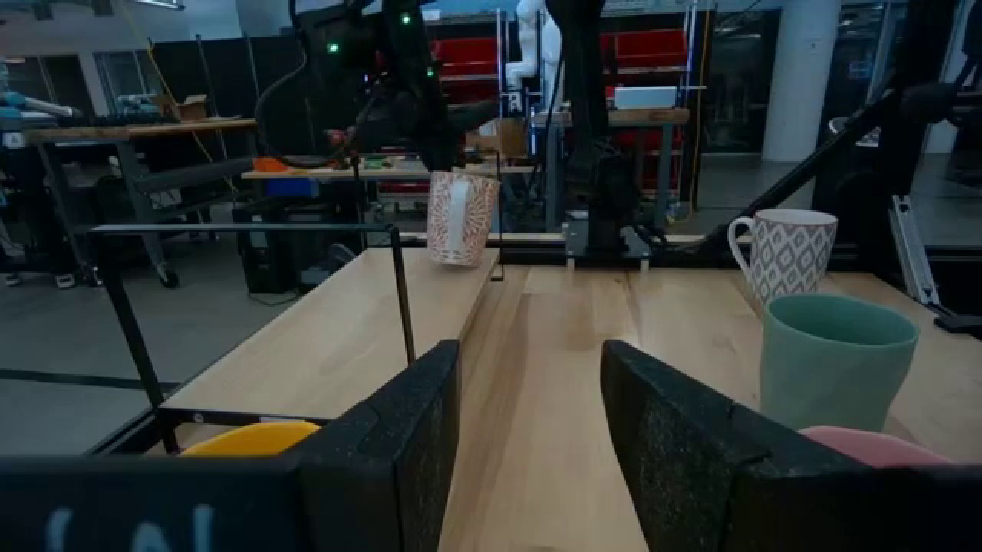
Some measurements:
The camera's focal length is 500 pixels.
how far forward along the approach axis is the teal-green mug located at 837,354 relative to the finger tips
7 inches.
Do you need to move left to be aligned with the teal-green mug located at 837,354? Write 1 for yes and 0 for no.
0
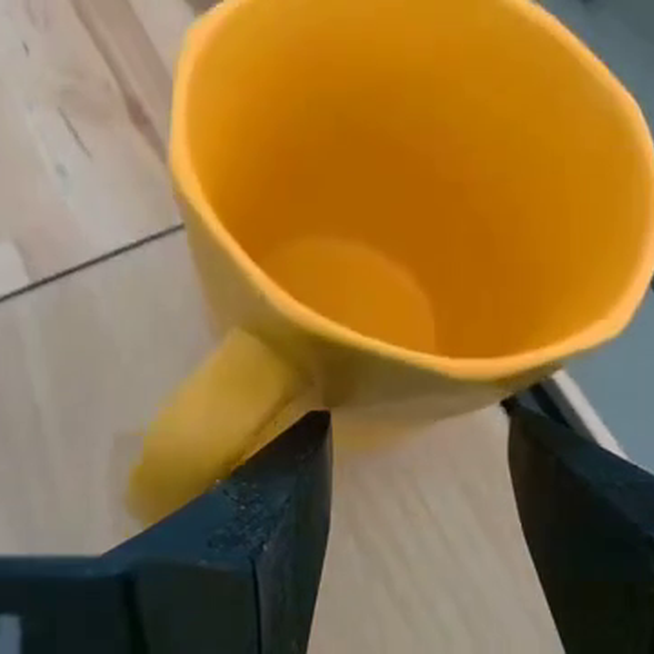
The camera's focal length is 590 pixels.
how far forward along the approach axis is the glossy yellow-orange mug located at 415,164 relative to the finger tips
2 inches.
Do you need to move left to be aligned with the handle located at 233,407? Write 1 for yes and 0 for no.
1
